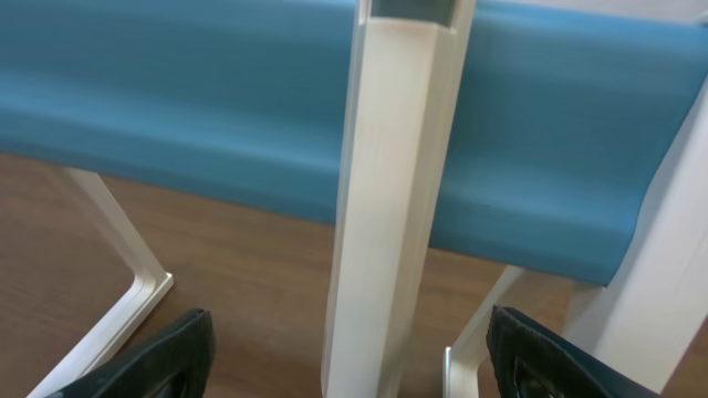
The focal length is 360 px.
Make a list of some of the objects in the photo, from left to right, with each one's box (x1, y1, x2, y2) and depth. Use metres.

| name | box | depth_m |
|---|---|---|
| blue plastic panel | [0, 0, 708, 283] | 0.103 |
| white rectangular post | [322, 0, 473, 398] | 0.085 |
| white rectangular post | [565, 84, 708, 392] | 0.109 |

